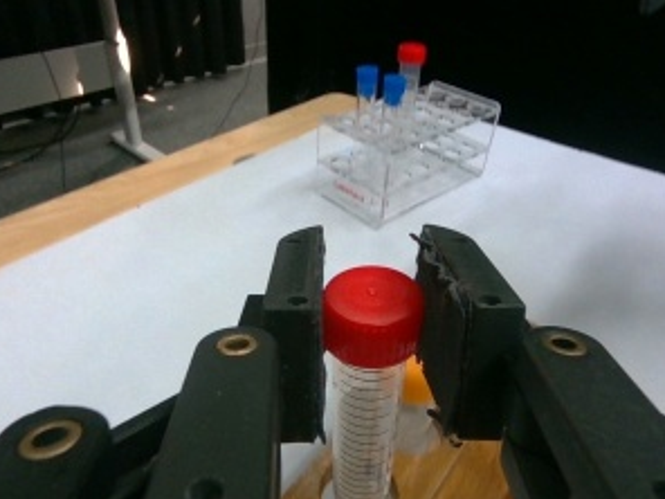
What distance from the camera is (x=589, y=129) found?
92.8 cm

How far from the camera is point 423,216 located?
1.390 feet

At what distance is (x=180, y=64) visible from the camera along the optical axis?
93.28 inches

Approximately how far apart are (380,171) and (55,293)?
0.818ft

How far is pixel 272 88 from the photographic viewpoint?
1594 millimetres

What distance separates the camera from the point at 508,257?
1.258 ft

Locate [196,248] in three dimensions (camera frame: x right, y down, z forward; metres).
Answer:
(-0.104, -0.001, 0.371)

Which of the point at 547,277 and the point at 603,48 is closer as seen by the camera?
the point at 547,277

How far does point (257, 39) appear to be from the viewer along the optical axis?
272.7 cm

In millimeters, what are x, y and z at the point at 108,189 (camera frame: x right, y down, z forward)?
(-217, -58, 469)

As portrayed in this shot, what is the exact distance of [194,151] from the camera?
1.791ft

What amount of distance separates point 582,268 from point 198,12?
7.857 feet

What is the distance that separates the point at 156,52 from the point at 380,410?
2.470 metres

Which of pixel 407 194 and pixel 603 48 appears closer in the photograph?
pixel 407 194

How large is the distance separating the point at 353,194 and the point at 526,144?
0.254 meters

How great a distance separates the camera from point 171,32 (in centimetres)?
224.5

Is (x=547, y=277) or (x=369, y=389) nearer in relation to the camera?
(x=369, y=389)
